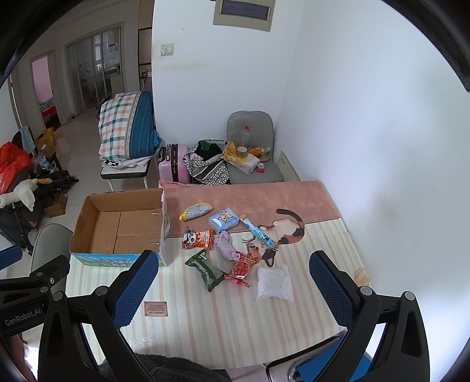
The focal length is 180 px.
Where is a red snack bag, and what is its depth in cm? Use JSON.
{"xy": [193, 239], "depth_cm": 58.1}
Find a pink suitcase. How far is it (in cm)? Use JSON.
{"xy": [172, 169], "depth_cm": 123.8}
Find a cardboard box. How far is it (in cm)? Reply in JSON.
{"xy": [121, 224], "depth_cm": 59.9}
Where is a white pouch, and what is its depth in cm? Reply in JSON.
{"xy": [275, 283], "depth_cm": 49.3}
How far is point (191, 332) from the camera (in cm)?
40.9
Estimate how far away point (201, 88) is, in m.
1.105
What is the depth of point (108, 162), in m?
1.204
